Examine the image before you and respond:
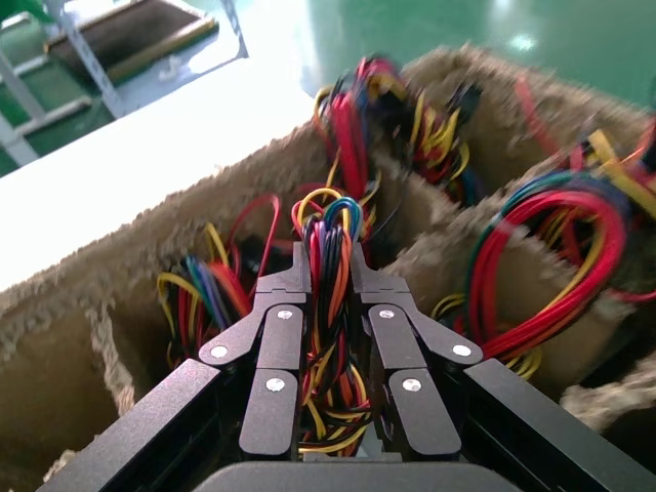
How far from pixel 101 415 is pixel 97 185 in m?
0.516

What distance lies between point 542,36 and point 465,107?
2.007 meters

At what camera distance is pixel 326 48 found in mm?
2249

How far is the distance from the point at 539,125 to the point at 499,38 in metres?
1.983

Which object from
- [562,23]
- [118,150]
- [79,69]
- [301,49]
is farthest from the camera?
[301,49]

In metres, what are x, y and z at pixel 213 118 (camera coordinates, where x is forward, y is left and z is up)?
(0.762, 0.198, 0.221)

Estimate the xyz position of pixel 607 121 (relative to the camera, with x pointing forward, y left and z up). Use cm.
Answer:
(22.6, -13.6, 6.1)

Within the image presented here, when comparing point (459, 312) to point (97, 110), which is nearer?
point (459, 312)

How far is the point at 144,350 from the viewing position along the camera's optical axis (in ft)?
0.833

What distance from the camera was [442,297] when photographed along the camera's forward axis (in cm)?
25.0

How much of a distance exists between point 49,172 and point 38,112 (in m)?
1.590

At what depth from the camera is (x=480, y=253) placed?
218mm

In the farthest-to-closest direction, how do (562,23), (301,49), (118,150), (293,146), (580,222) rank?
(301,49)
(562,23)
(118,150)
(293,146)
(580,222)

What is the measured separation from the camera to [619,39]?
178.6 cm

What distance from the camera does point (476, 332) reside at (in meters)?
0.227

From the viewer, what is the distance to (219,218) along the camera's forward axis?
0.245 meters

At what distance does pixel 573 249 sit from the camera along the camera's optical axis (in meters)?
0.208

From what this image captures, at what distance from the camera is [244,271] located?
0.786ft

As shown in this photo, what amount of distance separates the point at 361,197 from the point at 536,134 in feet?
0.356

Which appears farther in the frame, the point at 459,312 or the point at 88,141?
the point at 88,141

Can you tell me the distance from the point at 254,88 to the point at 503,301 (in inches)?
27.25

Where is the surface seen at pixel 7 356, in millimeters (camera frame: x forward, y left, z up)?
(216, 164, -56)

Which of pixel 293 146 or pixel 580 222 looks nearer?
pixel 580 222
